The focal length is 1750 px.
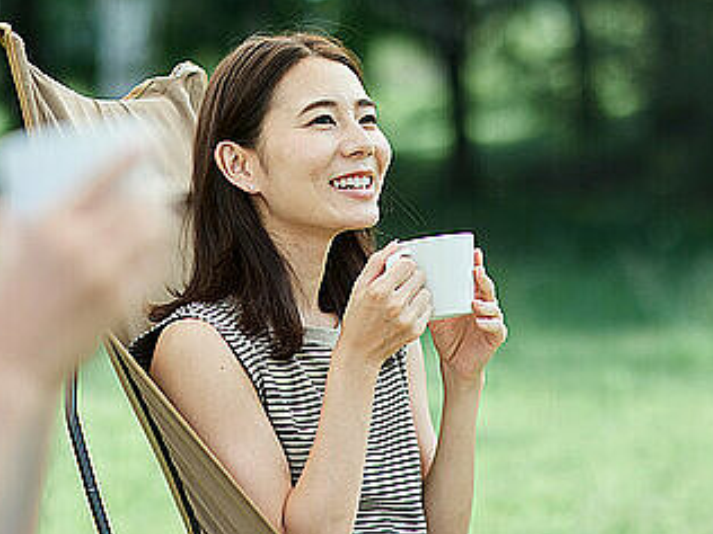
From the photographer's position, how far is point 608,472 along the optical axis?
715cm

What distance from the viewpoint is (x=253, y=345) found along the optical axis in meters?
2.57

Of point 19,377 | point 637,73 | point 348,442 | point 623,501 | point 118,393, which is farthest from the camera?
point 637,73

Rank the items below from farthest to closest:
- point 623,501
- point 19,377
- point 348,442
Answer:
point 623,501 → point 348,442 → point 19,377

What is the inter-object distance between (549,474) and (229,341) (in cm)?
470

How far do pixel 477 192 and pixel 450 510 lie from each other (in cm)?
1178

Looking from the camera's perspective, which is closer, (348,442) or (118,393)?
(348,442)

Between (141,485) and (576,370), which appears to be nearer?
(141,485)

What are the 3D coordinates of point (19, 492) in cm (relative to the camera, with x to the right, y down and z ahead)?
(-25, 16, 127)

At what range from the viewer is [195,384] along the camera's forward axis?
2.50 meters

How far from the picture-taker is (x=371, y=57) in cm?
1509

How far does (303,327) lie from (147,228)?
5.20ft

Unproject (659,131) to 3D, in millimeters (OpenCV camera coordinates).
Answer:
(2441, -1089, 14130)

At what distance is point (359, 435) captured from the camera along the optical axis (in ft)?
7.73

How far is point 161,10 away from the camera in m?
14.4

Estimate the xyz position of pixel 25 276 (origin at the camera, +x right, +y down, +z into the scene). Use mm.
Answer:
(-200, 5, 1057)

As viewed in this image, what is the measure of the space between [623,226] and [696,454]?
244 inches

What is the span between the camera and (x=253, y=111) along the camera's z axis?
2718 millimetres

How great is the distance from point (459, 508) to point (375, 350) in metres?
0.40

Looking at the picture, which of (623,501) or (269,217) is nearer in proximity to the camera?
(269,217)

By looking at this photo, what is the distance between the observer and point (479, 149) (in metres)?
14.7

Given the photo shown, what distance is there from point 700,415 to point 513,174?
630cm

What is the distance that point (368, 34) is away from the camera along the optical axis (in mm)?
14925
